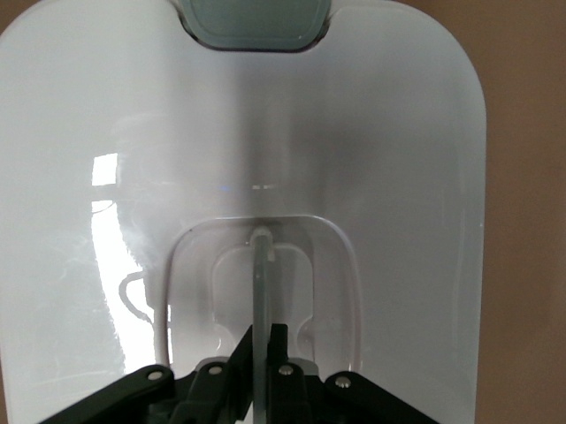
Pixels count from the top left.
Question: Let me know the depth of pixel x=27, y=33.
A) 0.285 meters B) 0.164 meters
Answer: B

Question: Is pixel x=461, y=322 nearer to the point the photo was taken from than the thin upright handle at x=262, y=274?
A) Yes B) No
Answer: B

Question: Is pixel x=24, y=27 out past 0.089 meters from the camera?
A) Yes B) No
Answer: A

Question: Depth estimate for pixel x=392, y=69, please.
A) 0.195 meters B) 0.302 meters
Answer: A

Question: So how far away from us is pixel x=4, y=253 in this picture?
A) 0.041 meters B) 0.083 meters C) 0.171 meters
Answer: C

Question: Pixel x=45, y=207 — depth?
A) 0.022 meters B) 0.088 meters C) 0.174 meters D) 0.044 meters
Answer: C

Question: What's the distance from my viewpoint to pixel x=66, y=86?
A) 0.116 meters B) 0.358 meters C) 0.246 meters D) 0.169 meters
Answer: D

